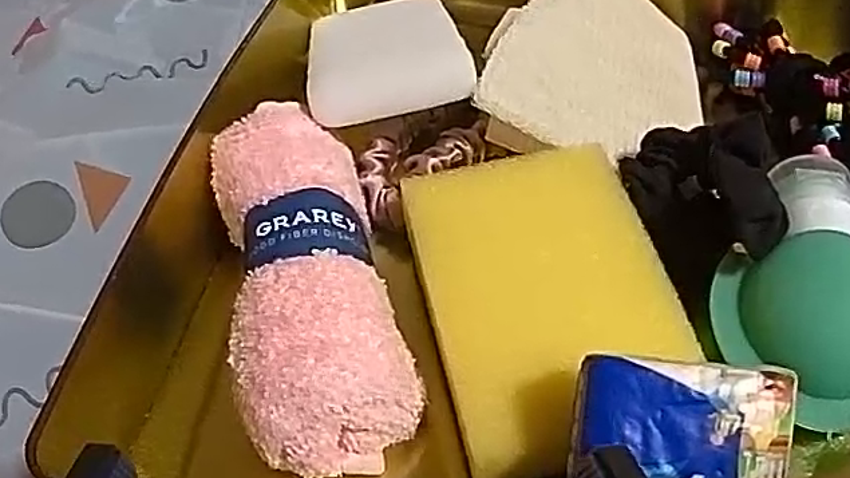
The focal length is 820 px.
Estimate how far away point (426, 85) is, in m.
0.277
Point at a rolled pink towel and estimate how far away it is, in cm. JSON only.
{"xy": [309, 292], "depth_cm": 22.1}
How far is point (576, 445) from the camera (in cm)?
17.8
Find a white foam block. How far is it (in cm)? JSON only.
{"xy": [383, 78], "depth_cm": 28.0}
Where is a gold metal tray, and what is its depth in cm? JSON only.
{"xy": [173, 292], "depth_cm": 25.4}
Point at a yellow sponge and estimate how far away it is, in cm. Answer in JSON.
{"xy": [541, 292], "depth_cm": 22.6}
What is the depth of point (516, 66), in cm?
27.6
